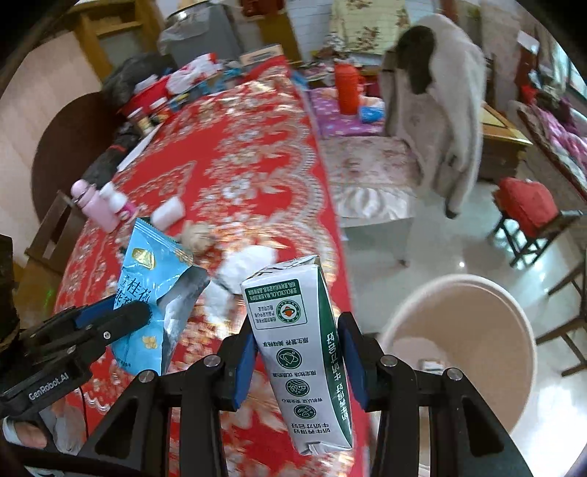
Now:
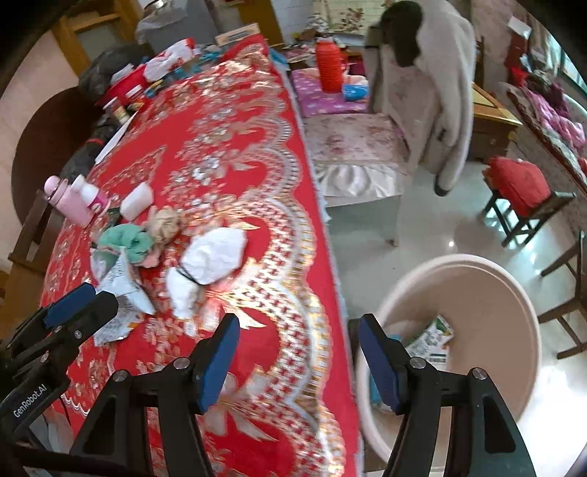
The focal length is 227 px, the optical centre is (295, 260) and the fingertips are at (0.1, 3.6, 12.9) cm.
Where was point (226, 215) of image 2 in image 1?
[257, 234]
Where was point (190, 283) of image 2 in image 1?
[225, 292]
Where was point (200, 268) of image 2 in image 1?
[234, 279]
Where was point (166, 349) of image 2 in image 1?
[197, 350]
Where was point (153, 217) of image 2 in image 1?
[188, 231]
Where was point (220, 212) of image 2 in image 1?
[251, 231]
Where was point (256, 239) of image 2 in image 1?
[285, 257]
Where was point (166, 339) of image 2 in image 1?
[198, 341]
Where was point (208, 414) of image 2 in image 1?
[238, 409]
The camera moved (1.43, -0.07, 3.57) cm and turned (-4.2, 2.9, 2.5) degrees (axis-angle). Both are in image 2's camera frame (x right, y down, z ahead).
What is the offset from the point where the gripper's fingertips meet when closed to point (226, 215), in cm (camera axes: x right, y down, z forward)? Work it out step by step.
Match in image 1: (257, 234)
Lens distortion: too large to triangulate
Depth by eye: about 25.4 cm
Right of the camera: about -8.1 cm
Down from the camera: about -5.2 cm
From the fingertips = (right, down, depth) - fingertips = (-8.1, -5.2, 25.4) - (0.1, 3.6, 12.9) = (-8.2, -8.8, 12.5) cm
Would the fingertips close on that exact spot? no
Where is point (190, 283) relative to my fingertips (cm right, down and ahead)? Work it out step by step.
Match in image 1: (225, 292)
Lens distortion: too large to triangulate
Depth by eye: about 20.2 cm
Right of the camera: about -10.1 cm
Down from the camera: about 2.2 cm
From the fingertips = (right, down, depth) - fingertips = (-10.1, 2.2, 20.2) - (0.1, 3.6, 12.9) = (-10.2, -1.4, 7.3) cm
Would the fingertips close on that exact spot? no
